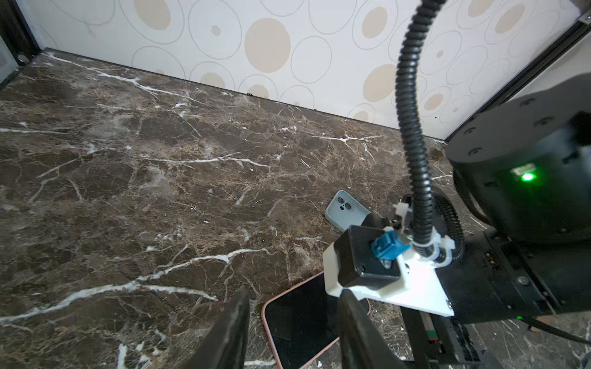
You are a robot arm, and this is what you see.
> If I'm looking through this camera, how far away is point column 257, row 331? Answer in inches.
Relative to the camera, point column 257, row 331 sits at a depth of 9.6 inches.
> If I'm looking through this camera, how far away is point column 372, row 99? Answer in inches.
Relative to the camera, point column 372, row 99 sits at a depth of 24.8 inches.
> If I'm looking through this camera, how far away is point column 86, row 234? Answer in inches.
Relative to the camera, point column 86, row 234 sits at a depth of 9.4 inches.
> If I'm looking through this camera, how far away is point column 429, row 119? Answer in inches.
Relative to the camera, point column 429, row 119 sits at a depth of 28.7 inches.
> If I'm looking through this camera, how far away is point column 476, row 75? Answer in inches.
Relative to the camera, point column 476, row 75 sits at a depth of 24.2 inches.
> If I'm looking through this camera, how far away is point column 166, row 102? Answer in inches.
Relative to the camera, point column 166, row 102 sits at a depth of 15.6 inches.
